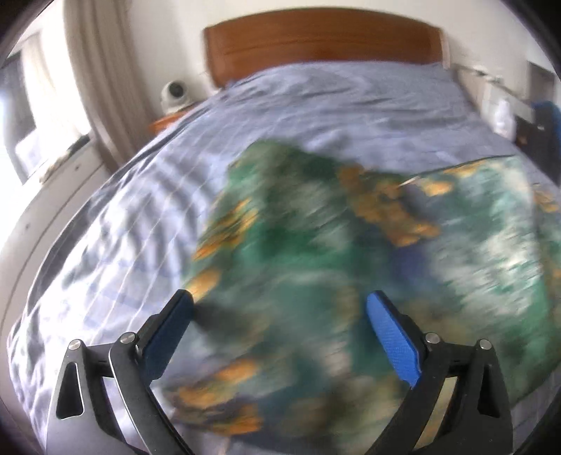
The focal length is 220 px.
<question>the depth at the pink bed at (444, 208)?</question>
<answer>not in view</answer>
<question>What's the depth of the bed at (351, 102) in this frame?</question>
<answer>67.7 cm</answer>
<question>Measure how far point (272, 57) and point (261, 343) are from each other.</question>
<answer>163.4 cm</answer>
